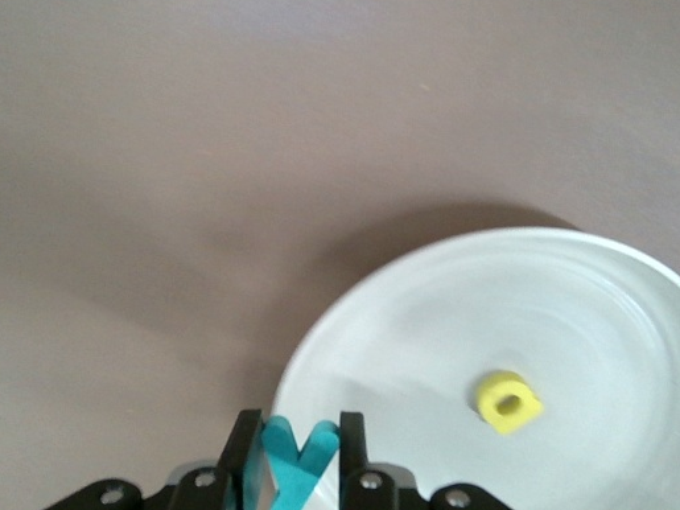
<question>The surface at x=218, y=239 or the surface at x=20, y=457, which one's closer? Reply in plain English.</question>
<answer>Between the surface at x=218, y=239 and the surface at x=20, y=457, the nearer to the camera turns out to be the surface at x=218, y=239.</answer>
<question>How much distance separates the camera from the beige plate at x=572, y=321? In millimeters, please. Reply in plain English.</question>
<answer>The depth at the beige plate at x=572, y=321 is 220 millimeters.</answer>
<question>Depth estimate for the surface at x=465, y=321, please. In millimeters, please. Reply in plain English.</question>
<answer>The surface at x=465, y=321 is at a depth of 220 millimeters.</answer>
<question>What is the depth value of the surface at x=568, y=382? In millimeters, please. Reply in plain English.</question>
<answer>The range from the camera to the surface at x=568, y=382 is 231 millimeters.</answer>
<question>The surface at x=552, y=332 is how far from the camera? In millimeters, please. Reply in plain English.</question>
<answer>The depth of the surface at x=552, y=332 is 222 millimeters.</answer>
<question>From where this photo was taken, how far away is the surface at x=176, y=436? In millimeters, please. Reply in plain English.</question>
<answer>Measured from the camera, the surface at x=176, y=436 is 245 millimeters away.</answer>
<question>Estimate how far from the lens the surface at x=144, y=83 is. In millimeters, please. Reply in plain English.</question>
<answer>Along the camera's viewing axis, the surface at x=144, y=83 is 194 millimeters out.</answer>
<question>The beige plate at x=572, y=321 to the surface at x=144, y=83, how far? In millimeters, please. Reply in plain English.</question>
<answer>Measured point to point, the beige plate at x=572, y=321 and the surface at x=144, y=83 are 201 millimeters apart.</answer>
